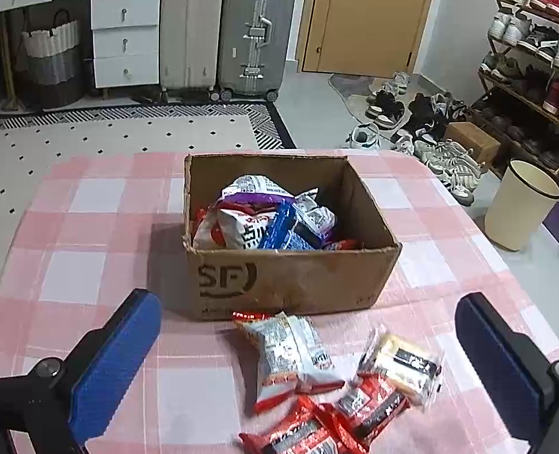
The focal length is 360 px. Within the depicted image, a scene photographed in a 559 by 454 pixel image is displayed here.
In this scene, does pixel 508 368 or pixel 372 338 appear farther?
pixel 372 338

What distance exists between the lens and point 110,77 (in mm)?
1691

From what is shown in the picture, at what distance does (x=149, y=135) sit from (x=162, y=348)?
144.3 cm

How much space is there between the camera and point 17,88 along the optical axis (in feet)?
5.37

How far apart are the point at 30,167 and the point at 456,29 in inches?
111.13

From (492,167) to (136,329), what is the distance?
2054 mm

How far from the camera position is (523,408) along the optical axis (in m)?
0.06

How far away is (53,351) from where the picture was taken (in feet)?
1.07

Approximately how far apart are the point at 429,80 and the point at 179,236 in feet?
8.96

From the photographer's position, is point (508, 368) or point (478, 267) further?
point (478, 267)

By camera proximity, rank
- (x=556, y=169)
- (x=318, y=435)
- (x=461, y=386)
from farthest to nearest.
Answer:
(x=556, y=169)
(x=461, y=386)
(x=318, y=435)

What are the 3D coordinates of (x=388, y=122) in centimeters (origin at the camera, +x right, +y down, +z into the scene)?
(59.8, -57.3, 187.0)

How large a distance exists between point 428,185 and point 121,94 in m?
1.82

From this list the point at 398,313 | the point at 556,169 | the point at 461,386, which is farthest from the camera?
the point at 556,169

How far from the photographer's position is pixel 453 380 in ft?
1.20

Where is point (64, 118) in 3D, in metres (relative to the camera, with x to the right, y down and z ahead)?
(-1.171, -0.546, 1.623)

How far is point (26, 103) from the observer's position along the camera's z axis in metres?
1.66

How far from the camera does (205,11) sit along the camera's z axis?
1.58m

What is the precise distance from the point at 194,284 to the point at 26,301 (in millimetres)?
236

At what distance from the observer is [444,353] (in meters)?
0.39

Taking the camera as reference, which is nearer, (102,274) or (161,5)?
(102,274)

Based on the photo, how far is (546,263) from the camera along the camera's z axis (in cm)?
125.5

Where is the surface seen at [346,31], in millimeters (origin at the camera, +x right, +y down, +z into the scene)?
(472, -1417, 2312)
